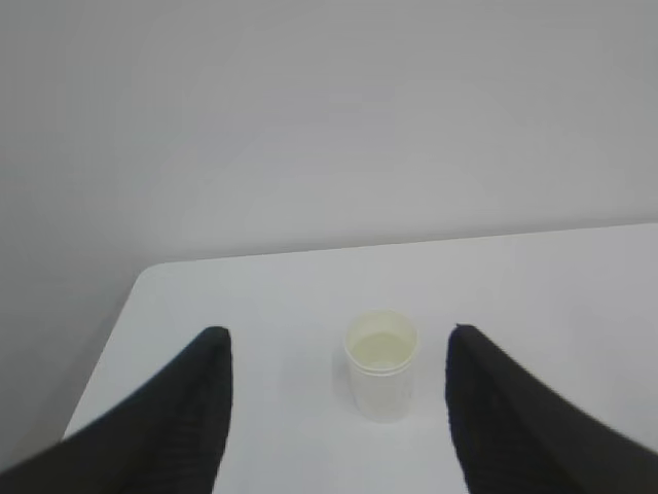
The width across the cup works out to 0.052m.
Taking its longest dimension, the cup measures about 0.099m.
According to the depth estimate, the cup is 0.486m from the camera.
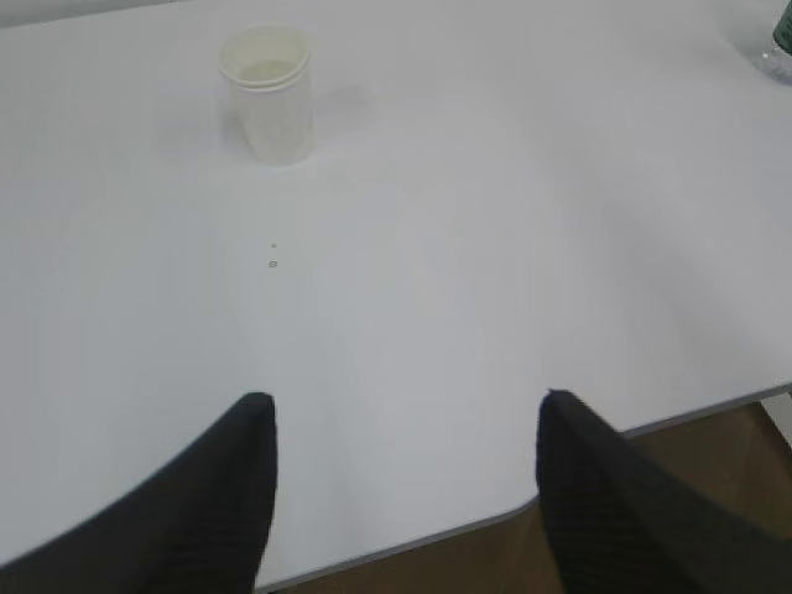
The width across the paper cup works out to 0.057m.
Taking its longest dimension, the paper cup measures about 0.105m.
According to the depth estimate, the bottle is 0.558m from the camera.
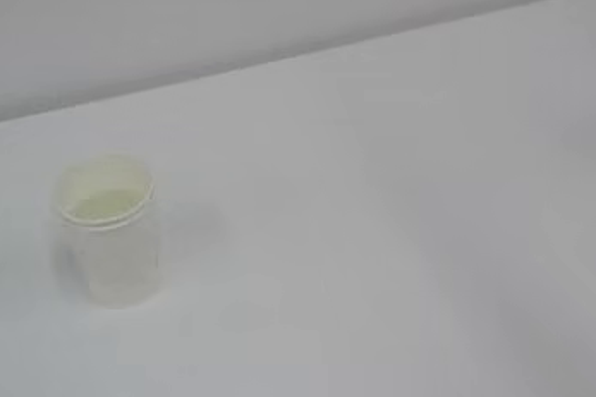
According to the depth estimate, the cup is 0.540m from the camera.
